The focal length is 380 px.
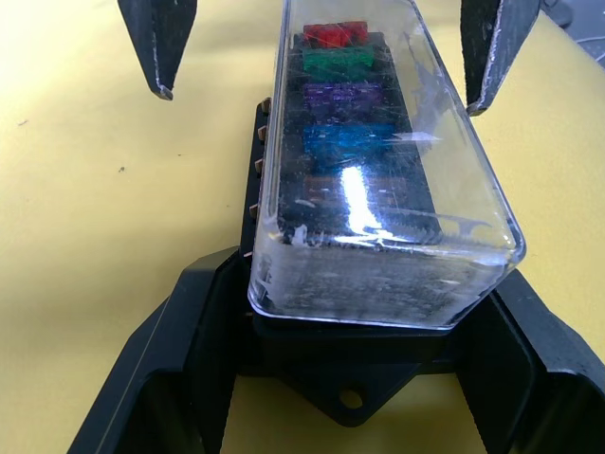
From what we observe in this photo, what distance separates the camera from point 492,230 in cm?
6.4

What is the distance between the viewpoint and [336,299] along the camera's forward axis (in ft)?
0.207

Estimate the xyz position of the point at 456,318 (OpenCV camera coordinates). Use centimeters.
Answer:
(2.8, 1.7, 6.8)

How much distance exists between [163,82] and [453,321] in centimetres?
8.6

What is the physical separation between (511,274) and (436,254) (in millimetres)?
17

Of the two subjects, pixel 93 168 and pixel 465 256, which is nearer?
pixel 465 256

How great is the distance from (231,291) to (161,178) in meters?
0.074

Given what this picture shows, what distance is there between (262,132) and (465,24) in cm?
6.1

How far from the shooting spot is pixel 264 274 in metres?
0.063

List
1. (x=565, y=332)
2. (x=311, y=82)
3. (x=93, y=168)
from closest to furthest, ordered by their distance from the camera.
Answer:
(x=565, y=332) → (x=311, y=82) → (x=93, y=168)

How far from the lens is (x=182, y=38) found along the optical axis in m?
0.098

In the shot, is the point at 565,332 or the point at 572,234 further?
the point at 572,234

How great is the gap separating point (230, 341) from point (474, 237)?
0.170 ft

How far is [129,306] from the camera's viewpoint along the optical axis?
103 mm

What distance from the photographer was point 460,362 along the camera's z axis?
0.253 feet

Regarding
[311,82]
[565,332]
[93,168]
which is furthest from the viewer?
[93,168]

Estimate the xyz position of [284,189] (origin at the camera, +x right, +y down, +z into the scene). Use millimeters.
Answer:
(-3, -7, 68)

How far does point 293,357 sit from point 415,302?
0.083ft

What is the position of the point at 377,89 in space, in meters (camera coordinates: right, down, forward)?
(0.019, -0.034, 0.092)

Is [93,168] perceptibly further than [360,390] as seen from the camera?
Yes

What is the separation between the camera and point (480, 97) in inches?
3.42

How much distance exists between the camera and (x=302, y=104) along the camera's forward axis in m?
0.087

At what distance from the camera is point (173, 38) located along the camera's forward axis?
9.3 centimetres
